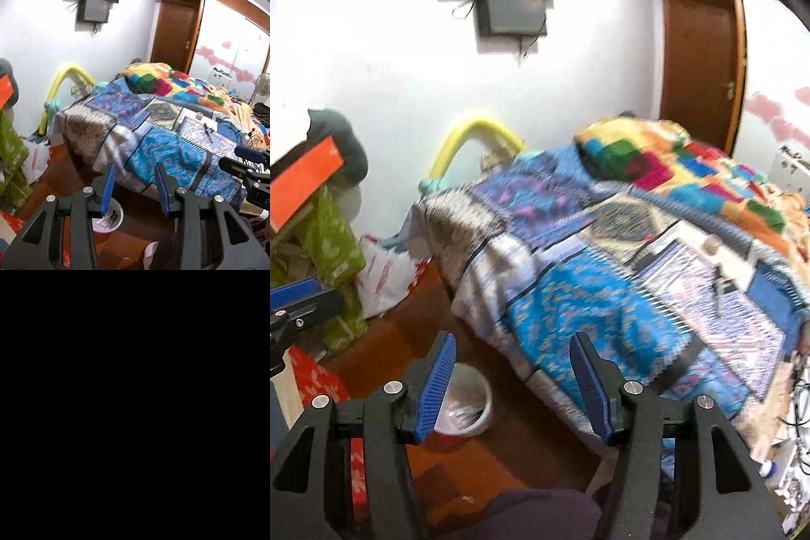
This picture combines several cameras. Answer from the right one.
Let me know the depth of the patchwork cover near column 601, row 291. A rough figure will do. Don't use digits.
=> Thirty-nine centimetres.
Let me know the depth of the white waste bin near column 487, row 390. A rough figure will do. Don't use digits.
=> Fifty-two centimetres.
Let me know the depth of the small white cylinder near column 712, row 245. A rough figure will do. Don't use digits.
=> Forty-four centimetres.
Let me know the depth of the surface at column 391, row 404. A rough figure will do. Don't use digits.
=> Six centimetres.
